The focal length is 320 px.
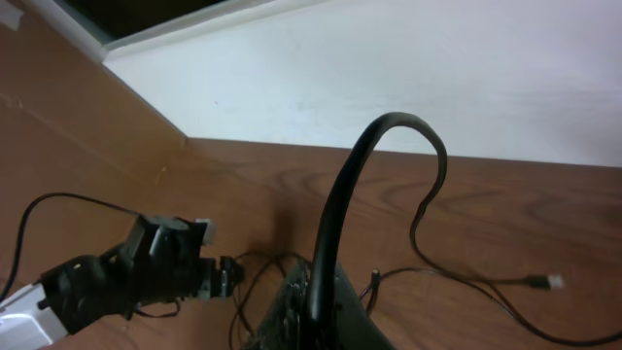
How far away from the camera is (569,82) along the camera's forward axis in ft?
1.281

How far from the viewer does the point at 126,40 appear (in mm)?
809

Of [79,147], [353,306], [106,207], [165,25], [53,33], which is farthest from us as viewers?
[106,207]

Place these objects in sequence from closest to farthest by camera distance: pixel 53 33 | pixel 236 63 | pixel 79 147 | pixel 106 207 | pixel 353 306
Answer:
pixel 353 306, pixel 236 63, pixel 53 33, pixel 79 147, pixel 106 207

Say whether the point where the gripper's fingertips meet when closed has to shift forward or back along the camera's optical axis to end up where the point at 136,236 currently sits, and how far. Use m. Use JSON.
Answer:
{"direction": "forward", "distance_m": 0.321}

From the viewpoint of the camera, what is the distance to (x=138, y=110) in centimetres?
100.7

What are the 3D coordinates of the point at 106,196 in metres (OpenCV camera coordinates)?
(-0.631, 0.073, 0.980)

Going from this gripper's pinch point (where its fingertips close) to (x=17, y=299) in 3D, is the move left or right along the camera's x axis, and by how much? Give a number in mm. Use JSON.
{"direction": "left", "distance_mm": 325}

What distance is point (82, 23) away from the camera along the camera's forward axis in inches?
33.44

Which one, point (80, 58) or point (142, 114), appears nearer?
point (80, 58)

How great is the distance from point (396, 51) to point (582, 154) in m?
0.328

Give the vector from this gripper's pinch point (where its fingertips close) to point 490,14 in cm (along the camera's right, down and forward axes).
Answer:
(21.0, -21.9, 26.5)

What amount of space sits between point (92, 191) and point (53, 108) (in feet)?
0.837

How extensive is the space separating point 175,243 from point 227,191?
0.438 m

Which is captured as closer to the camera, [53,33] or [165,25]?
[165,25]

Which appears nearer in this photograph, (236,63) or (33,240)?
(236,63)

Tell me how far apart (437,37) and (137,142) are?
955 mm

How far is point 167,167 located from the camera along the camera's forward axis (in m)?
1.111

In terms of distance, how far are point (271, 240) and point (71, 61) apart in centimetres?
74.3

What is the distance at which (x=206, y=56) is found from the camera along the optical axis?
668 millimetres

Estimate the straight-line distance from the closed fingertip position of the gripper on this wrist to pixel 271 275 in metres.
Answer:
0.594

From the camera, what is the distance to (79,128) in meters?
0.897

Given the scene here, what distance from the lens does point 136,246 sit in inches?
16.11

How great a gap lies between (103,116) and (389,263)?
0.910 m

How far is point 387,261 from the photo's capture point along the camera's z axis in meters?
0.557

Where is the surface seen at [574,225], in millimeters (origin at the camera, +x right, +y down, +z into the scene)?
(387, 75, 453)

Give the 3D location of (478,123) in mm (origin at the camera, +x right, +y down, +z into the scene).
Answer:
(278, -81, 511)
